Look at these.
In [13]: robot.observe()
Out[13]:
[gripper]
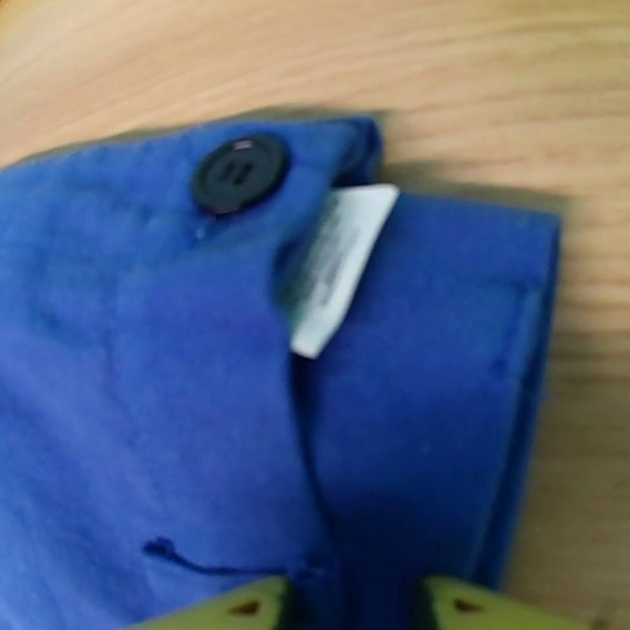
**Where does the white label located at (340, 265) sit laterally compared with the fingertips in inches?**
left: 0.2 in

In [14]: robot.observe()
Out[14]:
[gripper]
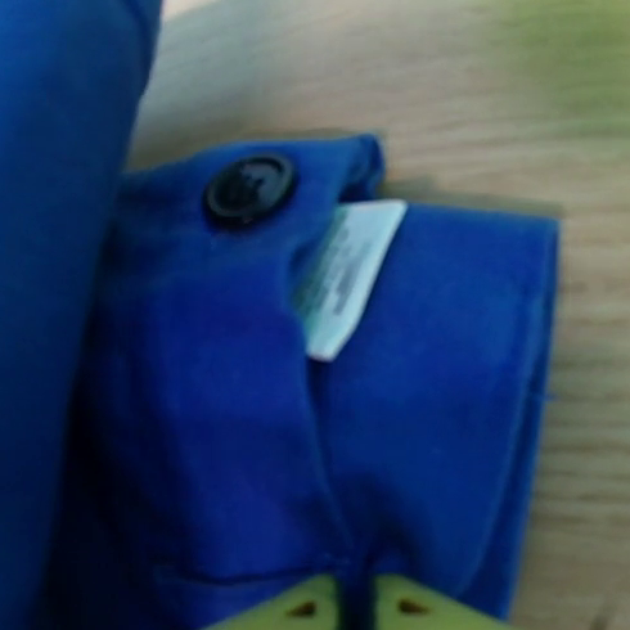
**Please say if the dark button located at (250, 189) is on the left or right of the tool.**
left

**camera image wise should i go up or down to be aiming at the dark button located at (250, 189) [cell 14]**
up

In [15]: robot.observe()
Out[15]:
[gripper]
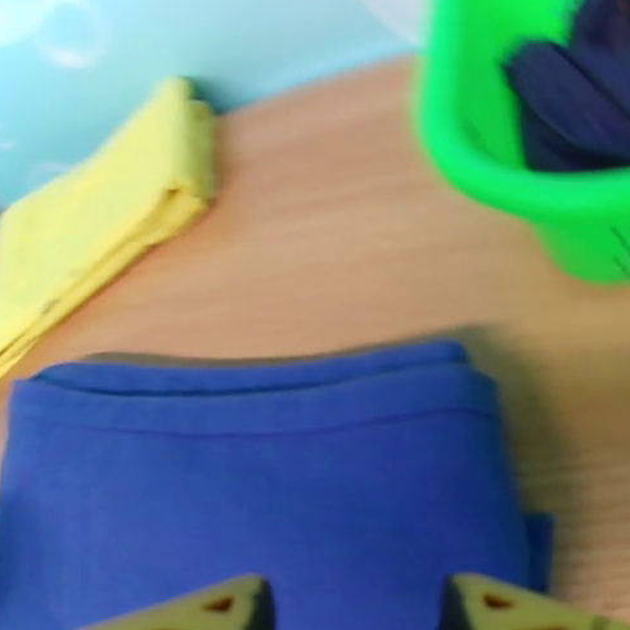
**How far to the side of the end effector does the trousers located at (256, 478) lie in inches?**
left: 1.8 in

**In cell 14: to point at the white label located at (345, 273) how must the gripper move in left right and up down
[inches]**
left: 0.2 in, up: 1.8 in

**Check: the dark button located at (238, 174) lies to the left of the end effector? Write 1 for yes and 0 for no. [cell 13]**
1

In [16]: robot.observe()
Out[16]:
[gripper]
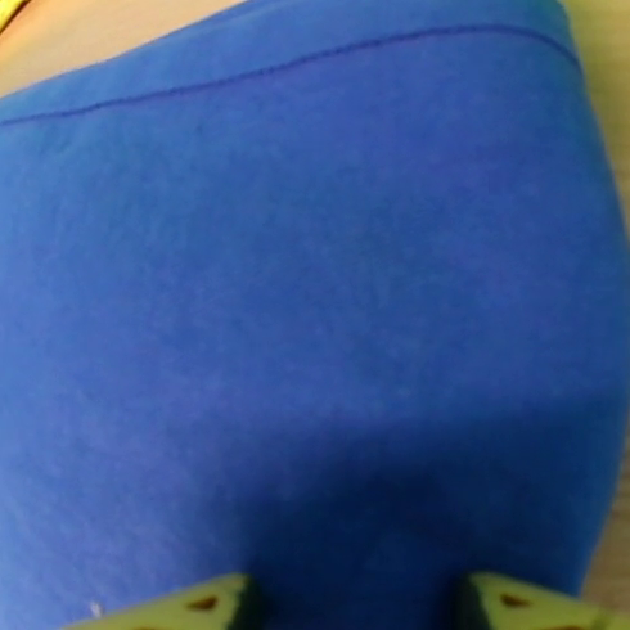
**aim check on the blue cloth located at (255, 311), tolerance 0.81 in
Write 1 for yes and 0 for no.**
0

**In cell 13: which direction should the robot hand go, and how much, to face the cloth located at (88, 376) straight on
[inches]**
left: 2.6 in, up: 0.9 in

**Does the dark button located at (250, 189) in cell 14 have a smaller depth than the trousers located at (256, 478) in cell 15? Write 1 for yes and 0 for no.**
1

